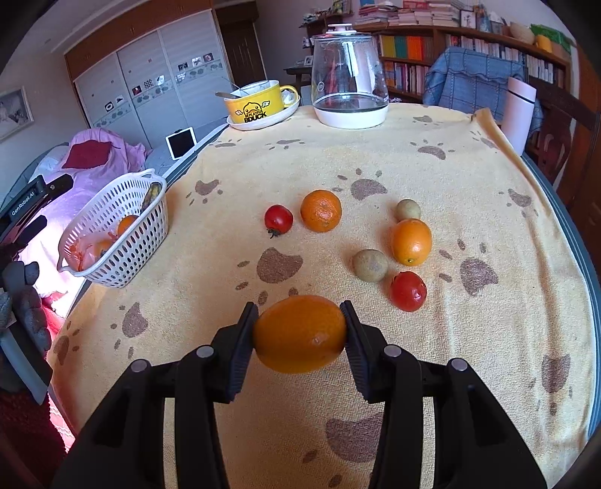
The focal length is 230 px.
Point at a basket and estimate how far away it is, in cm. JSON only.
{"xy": [124, 233], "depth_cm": 18.4}
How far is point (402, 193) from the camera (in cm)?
24.7
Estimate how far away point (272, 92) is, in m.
0.417
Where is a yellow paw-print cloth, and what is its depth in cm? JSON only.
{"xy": [376, 158], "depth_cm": 29.5}
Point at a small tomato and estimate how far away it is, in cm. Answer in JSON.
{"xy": [278, 219], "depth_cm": 22.2}
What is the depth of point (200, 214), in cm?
28.9
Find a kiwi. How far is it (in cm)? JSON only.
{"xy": [408, 209], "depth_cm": 20.1}
